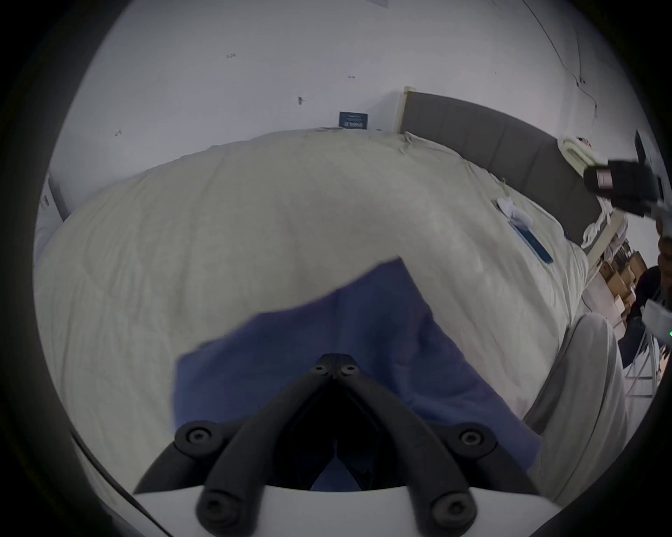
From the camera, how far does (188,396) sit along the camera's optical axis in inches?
4.30

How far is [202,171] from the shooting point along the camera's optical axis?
16.76 inches

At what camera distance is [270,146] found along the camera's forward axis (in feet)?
1.889

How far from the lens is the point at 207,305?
178 millimetres

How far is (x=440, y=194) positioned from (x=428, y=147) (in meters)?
0.504

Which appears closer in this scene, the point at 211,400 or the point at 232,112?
the point at 211,400

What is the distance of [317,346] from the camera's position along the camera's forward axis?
15.8cm

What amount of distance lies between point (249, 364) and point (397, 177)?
1.563 feet

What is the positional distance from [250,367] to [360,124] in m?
1.250

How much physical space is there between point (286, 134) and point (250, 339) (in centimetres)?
88.5

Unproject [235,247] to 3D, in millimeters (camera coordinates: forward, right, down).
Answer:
(235, -131, -28)

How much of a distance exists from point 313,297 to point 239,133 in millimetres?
1003

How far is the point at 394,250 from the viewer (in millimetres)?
259

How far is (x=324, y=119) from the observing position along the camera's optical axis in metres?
0.870

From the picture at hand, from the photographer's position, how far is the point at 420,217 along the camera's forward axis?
1.059ft

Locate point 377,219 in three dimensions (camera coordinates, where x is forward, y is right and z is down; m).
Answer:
(0.304, 0.065, -0.079)

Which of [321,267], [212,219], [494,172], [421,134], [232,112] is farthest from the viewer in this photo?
[421,134]

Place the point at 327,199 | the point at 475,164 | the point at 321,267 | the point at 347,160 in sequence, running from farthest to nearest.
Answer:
the point at 475,164, the point at 347,160, the point at 327,199, the point at 321,267

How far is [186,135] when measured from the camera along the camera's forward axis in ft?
2.068

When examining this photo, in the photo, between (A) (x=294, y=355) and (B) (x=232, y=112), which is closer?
(A) (x=294, y=355)

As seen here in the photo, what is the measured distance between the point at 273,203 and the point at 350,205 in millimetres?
129

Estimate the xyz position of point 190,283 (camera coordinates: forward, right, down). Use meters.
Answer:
(0.191, -0.171, 0.017)

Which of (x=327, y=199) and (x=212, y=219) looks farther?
(x=327, y=199)
